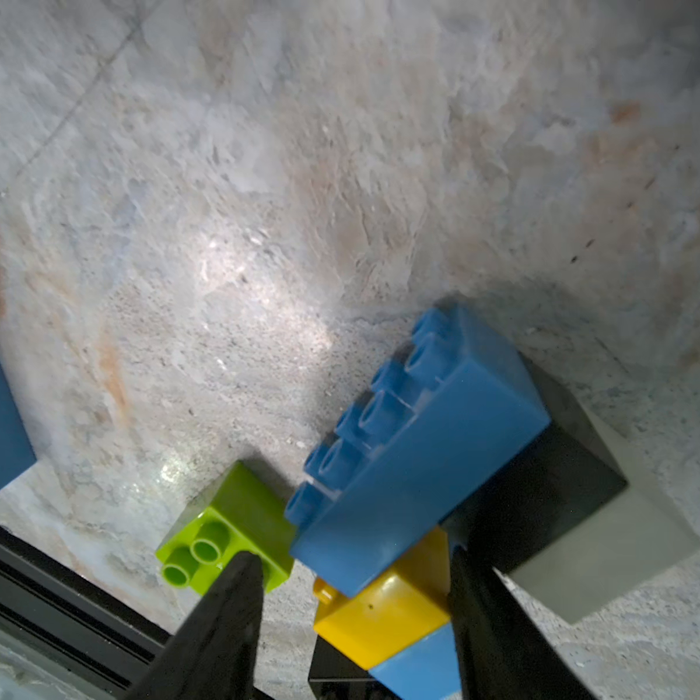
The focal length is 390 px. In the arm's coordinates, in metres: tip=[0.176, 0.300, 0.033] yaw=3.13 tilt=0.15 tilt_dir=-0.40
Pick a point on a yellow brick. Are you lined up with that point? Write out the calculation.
Yellow brick: at (383, 606)
Going straight down, the gripper lands at: (352, 551)
Offset right in the picture ≈ 0.008 m
Offset up in the picture ≈ -0.016 m
Picture right, in the arm's axes = (cos(yaw), sin(yaw)) = (cos(3.13), sin(3.13)) = (-1.000, 0.012)
Picture up, in the arm's axes = (-sin(yaw), cos(yaw)) = (-0.012, -1.000)
Move = offset right × picture right + offset up × picture up = 0.008 × (-1.000, 0.012) + (-0.016) × (-0.012, -1.000) = (-0.008, 0.016) m
Target = tip + move = (0.176, 0.300) + (-0.008, 0.016) = (0.168, 0.316) m
Distance to move = √((-0.008)² + 0.016²) = 0.018 m
Lined up (within 0.02 m)? 0.018 < 0.02, so yes
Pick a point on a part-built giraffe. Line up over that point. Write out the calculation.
Part-built giraffe: at (419, 461)
Going straight down, the gripper lands at: (352, 551)
Offset right in the picture ≈ 0.014 m
Offset up in the picture ≈ 0.028 m
Picture right, in the arm's axes = (cos(yaw), sin(yaw)) = (cos(3.13), sin(3.13)) = (-1.000, 0.012)
Picture up, in the arm's axes = (-sin(yaw), cos(yaw)) = (-0.012, -1.000)
Move = offset right × picture right + offset up × picture up = 0.014 × (-1.000, 0.012) + 0.028 × (-0.012, -1.000) = (-0.014, -0.028) m
Target = tip + move = (0.176, 0.300) + (-0.014, -0.028) = (0.162, 0.272) m
Distance to move = √((-0.014)² + (-0.028)²) = 0.031 m
Lined up already (within 0.02 m)? 0.031 ≥ 0.02, so no
